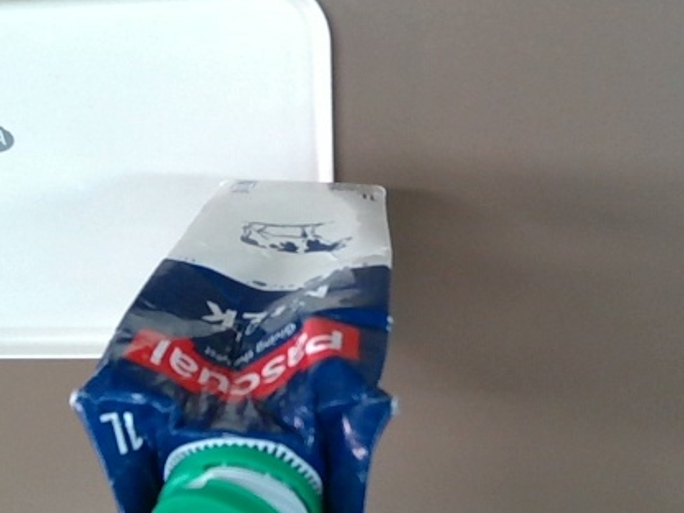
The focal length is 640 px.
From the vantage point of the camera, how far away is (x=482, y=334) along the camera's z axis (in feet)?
1.35

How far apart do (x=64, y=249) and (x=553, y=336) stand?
31.4cm

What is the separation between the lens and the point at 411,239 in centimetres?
39.0

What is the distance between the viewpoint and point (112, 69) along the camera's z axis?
35.6 cm

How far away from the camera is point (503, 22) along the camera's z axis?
0.35 m

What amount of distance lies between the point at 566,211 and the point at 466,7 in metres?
0.13

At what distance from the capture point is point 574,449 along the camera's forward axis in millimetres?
440

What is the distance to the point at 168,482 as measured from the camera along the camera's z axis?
111 mm

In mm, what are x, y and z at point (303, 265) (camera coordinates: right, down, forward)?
(-12, 3, 190)

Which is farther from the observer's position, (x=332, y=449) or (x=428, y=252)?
(x=428, y=252)

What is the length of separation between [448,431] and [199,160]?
243mm

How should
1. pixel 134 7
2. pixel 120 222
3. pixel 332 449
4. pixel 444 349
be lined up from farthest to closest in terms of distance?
pixel 444 349 → pixel 120 222 → pixel 134 7 → pixel 332 449

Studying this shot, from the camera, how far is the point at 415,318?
0.41 meters

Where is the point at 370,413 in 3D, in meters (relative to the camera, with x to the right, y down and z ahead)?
(0.005, 0.029, 0.117)

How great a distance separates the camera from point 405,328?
0.41 meters

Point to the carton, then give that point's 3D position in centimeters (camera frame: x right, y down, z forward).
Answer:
(252, 349), at (-2.0, 2.1, 14.0)

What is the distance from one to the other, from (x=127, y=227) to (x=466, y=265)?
210 mm

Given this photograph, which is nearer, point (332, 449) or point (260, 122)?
point (332, 449)
